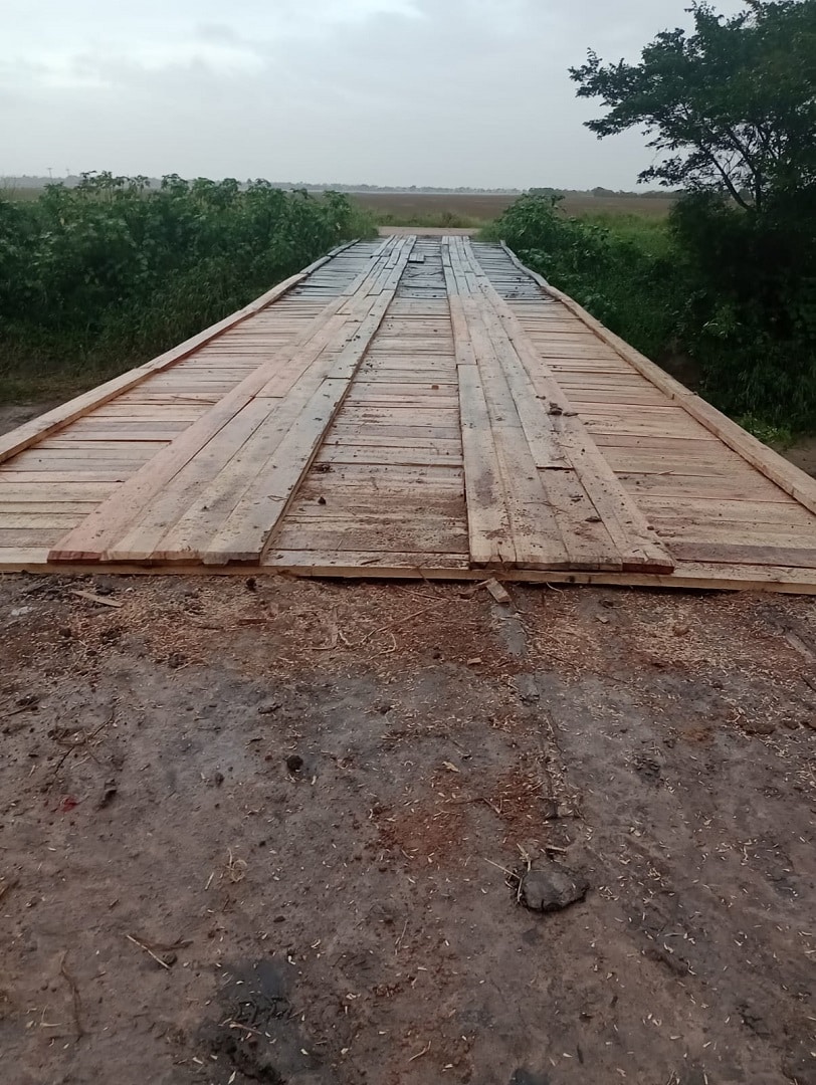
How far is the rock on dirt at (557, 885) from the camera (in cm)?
147.8
